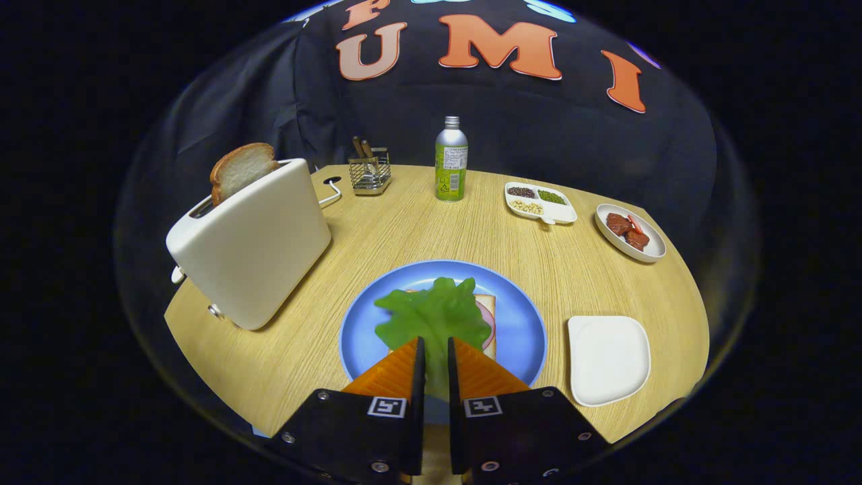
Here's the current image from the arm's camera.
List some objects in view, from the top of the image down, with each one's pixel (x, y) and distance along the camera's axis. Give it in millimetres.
- green aluminum bottle: [451, 146]; 372 mm
- metal wire basket: [371, 175]; 463 mm
- white divided tray: [553, 213]; 418 mm
- brown meat piece: [619, 225]; 369 mm
- sandwich bread with ham: [486, 303]; 233 mm
- blue plate: [522, 344]; 202 mm

